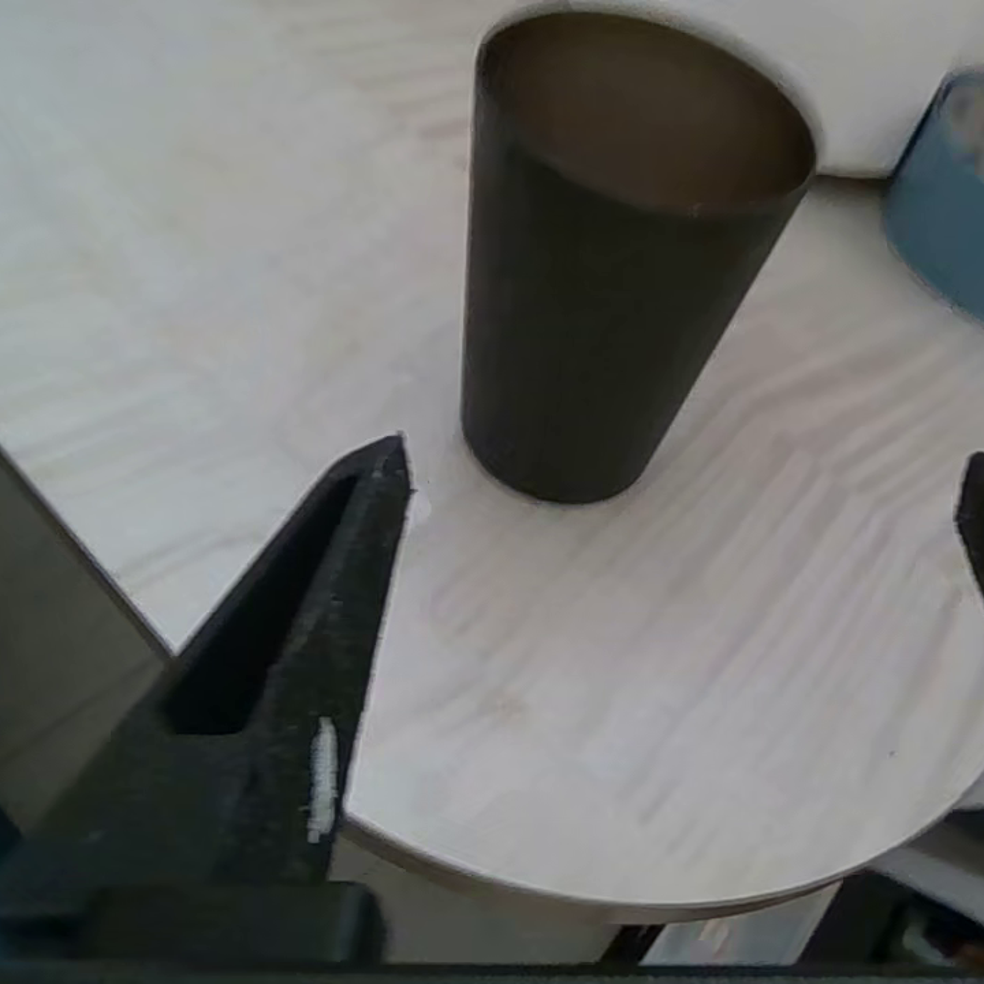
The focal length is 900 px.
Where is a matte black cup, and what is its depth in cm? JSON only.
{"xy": [641, 159], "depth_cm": 23.4}
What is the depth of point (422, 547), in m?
0.25
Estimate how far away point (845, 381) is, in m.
0.34
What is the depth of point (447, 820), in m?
0.21
